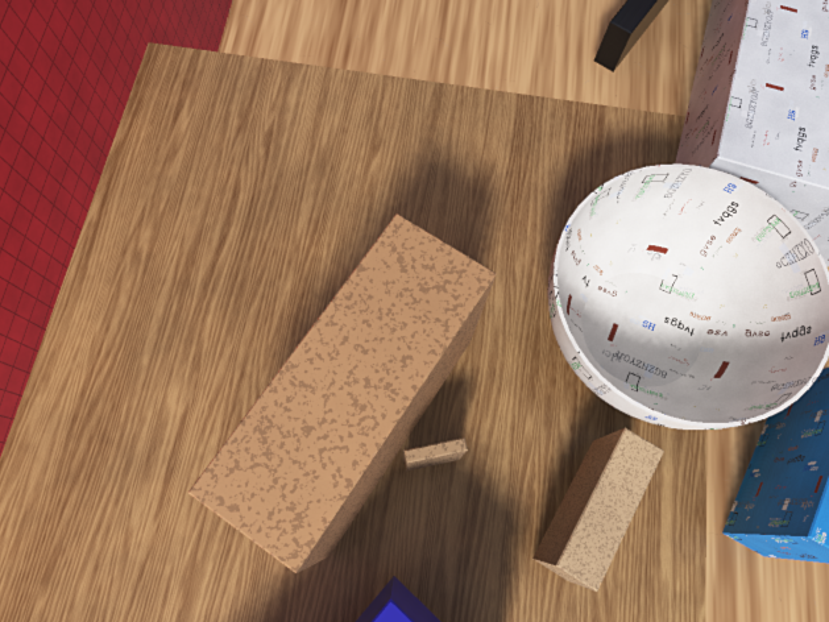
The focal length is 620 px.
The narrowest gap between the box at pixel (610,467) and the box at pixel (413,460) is 0.07 metres.
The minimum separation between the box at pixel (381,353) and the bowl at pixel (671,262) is 0.04 metres.
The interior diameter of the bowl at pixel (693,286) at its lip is 0.15 metres.
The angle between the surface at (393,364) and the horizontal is 0°.
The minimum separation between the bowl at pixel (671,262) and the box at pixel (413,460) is 0.07 metres.
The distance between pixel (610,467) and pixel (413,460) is 0.11 metres.
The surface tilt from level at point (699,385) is 48°.
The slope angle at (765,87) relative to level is 0°.
